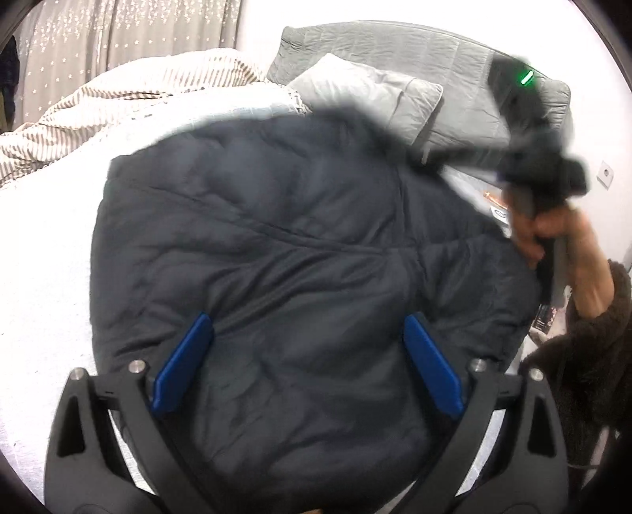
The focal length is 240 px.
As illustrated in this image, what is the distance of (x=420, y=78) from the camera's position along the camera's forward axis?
77.2cm

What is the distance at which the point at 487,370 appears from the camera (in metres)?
0.063

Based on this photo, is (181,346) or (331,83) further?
(331,83)

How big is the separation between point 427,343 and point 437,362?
0.011 metres

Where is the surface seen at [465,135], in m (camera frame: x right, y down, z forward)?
(0.640, -0.474, 0.749)

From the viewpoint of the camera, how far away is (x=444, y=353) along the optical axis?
0.252ft

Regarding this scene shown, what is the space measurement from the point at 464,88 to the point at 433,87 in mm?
137

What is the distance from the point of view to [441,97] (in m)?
0.751

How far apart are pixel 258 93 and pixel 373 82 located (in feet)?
1.637

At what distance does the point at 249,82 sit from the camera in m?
0.831

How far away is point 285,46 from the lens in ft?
3.845

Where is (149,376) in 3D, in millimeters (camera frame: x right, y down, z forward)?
(-54, 43, 62)

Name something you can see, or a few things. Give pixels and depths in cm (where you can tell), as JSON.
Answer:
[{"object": "black puffer jacket", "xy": [300, 276]}, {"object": "striped beige duvet", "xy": [130, 102], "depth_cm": 51.6}, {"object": "grey pillow", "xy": [367, 94], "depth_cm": 83.9}]

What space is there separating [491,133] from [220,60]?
1.122m

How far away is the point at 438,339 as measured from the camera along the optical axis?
0.086 meters

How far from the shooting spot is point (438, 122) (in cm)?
80.4

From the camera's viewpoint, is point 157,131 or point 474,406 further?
point 157,131

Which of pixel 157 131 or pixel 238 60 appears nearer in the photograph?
pixel 157 131
